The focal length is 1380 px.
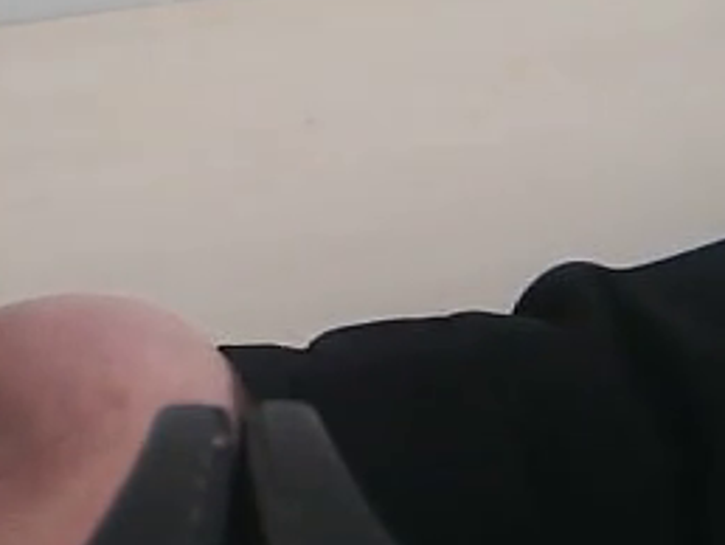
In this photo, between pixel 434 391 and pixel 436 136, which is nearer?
pixel 434 391

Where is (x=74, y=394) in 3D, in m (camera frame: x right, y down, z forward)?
(-0.053, 0.023, 0.257)

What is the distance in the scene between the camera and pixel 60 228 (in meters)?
0.53

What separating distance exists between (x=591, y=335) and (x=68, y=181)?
1.125ft

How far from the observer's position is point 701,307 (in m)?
0.26

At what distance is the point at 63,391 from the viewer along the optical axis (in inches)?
10.19

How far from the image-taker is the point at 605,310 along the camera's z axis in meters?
0.27

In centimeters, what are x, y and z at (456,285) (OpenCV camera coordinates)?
(3.1, 0.4, 47.1)

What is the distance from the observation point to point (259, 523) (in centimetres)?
9.8

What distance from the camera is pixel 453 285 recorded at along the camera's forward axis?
1.544 ft

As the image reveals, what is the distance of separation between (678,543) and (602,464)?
1.7 centimetres

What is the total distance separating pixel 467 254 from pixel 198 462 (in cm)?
38.6

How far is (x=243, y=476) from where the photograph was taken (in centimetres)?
10.3

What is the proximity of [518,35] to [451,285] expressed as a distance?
8.07 inches

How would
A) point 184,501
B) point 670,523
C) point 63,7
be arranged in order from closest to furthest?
point 184,501 → point 670,523 → point 63,7

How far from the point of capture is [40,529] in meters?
0.25

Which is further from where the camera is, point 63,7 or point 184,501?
point 63,7

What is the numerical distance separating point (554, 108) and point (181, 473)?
19.23 inches

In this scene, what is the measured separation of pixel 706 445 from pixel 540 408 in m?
0.03

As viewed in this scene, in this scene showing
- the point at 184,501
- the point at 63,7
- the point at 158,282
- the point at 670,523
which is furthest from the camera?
the point at 63,7

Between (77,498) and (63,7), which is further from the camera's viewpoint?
(63,7)

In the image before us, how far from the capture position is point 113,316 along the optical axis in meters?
0.27

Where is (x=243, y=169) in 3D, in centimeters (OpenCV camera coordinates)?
(-4.8, -4.1, 55.3)
